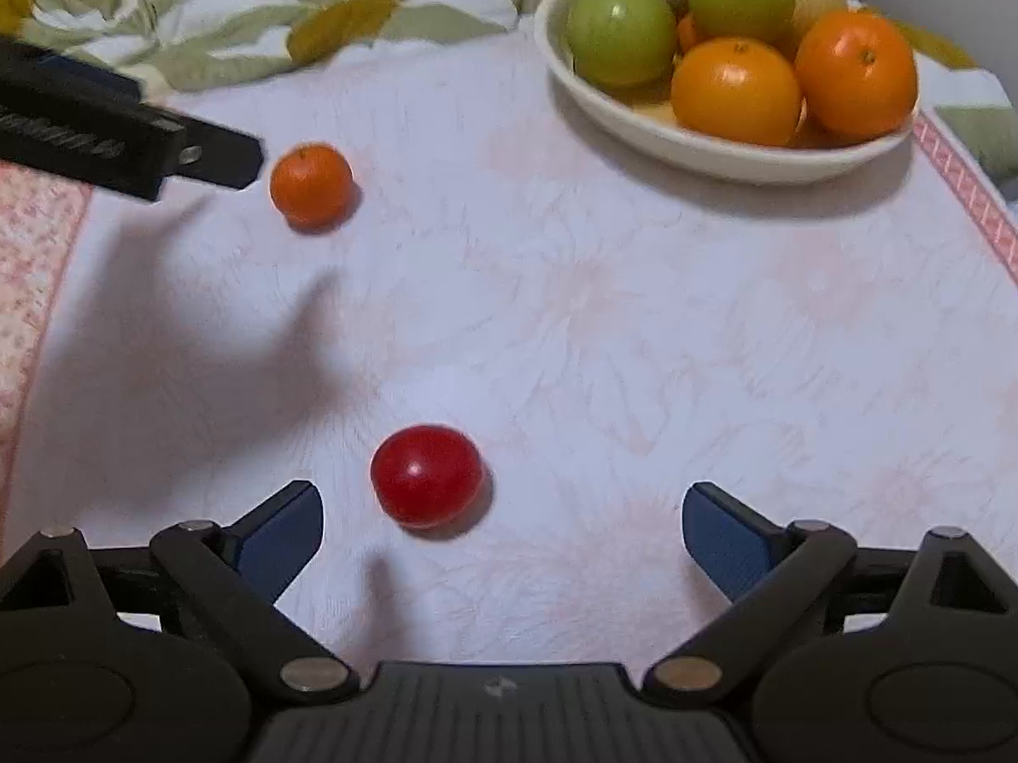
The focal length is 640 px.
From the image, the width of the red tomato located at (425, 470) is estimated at 3.2 cm.
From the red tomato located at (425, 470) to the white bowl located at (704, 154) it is 16.2 cm.
